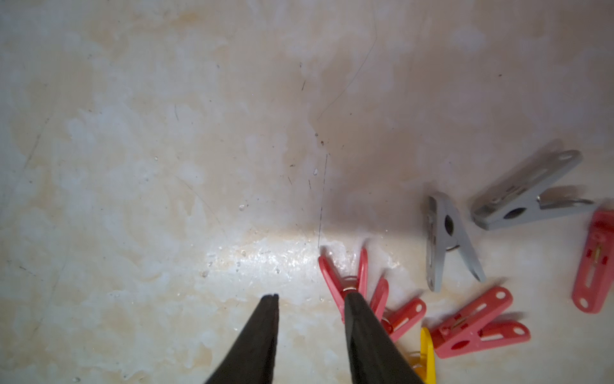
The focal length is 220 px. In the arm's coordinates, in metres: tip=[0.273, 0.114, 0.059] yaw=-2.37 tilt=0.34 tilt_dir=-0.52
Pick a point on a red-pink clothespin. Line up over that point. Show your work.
Red-pink clothespin: pixel (363, 274)
Going straight down, the gripper lands at: (323, 262)
Offset right in the picture ≈ 0.026 m
Offset up in the picture ≈ -0.006 m
Picture right, in the arm's axes = (cos(yaw), sin(yaw)) = (cos(-2.37), sin(-2.37)) = (-0.717, -0.697)
Picture up, in the arm's axes = (-sin(yaw), cos(yaw)) = (0.697, -0.717)
Move = offset right × picture right + offset up × picture up = 0.026 × (-0.717, -0.697) + (-0.006) × (0.697, -0.717) = (-0.023, -0.014) m
Target = tip + move = (0.273, 0.114) + (-0.023, -0.014) = (0.250, 0.100) m
Length of the move = √((-0.023)² + (-0.014)²) = 0.027 m
Lined up before the move (within 0.02 m)? 0.027 ≥ 0.02, so no
